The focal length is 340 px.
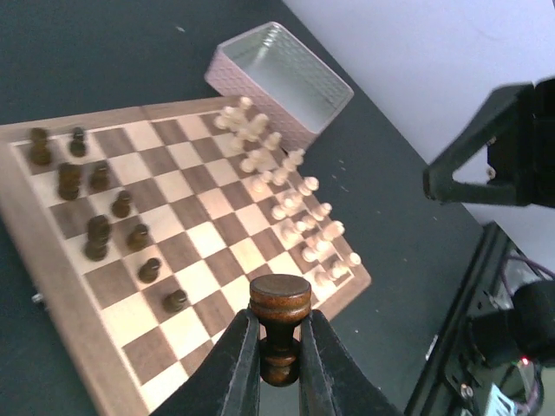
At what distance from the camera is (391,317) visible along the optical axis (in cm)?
41.6

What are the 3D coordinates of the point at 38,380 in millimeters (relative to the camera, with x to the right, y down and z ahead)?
(-163, 116, 228)

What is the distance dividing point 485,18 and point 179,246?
610mm

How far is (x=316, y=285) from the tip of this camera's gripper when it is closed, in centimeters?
26.3

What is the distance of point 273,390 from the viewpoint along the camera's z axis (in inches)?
11.89

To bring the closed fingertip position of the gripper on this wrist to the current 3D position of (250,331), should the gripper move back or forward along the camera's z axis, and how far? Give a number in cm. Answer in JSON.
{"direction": "back", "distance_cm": 2.0}

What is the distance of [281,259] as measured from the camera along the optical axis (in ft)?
1.14

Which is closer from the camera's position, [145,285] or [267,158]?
[145,285]

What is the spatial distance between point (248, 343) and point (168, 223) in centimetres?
25.3

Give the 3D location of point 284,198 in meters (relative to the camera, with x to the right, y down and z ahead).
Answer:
(0.007, -0.014, 0.393)

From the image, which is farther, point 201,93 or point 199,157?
point 201,93

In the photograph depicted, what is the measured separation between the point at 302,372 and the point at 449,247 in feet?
1.79

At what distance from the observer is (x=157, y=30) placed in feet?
1.52

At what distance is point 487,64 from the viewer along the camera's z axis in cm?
57.8

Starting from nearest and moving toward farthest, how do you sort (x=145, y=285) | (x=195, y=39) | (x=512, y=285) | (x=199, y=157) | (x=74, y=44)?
(x=145, y=285) < (x=199, y=157) < (x=74, y=44) < (x=195, y=39) < (x=512, y=285)

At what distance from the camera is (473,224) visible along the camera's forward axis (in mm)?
636

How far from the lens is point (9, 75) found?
32.6 centimetres

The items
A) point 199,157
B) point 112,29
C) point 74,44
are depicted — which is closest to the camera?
point 199,157

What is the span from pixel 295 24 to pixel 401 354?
63.1 centimetres

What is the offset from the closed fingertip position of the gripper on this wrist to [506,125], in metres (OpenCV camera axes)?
(0.114, -0.076, 0.074)

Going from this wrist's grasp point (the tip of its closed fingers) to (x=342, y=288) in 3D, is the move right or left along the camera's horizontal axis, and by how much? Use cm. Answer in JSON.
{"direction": "right", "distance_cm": 6.9}

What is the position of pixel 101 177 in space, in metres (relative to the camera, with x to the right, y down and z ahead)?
(-0.146, -0.027, 0.279)

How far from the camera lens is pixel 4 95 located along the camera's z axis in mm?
314

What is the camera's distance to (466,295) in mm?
503

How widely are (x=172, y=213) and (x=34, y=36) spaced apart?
25.6 centimetres

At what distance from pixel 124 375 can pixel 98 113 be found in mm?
236

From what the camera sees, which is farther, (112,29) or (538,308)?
(112,29)
